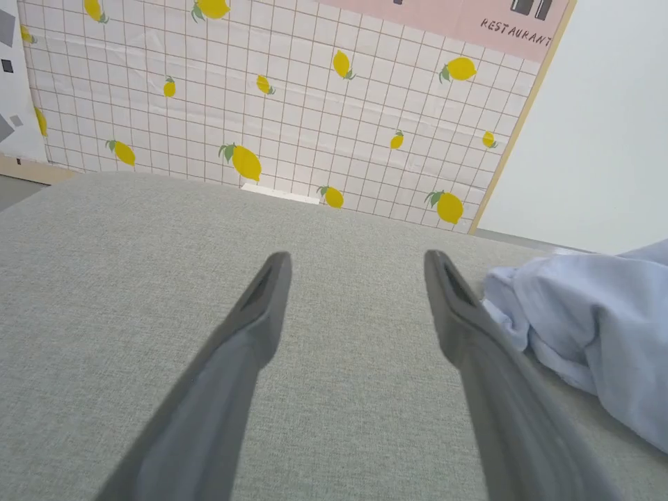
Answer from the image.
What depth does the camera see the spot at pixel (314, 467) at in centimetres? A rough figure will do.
Judging by eye, the spot at pixel (314, 467) is 18 cm from the camera.

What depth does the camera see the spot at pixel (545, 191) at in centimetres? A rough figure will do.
Judging by eye, the spot at pixel (545, 191) is 110 cm from the camera.

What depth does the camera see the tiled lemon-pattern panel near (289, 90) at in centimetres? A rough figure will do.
Judging by eye, the tiled lemon-pattern panel near (289, 90) is 84 cm from the camera.

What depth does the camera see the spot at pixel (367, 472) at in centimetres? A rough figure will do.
Judging by eye, the spot at pixel (367, 472) is 18 cm from the camera.

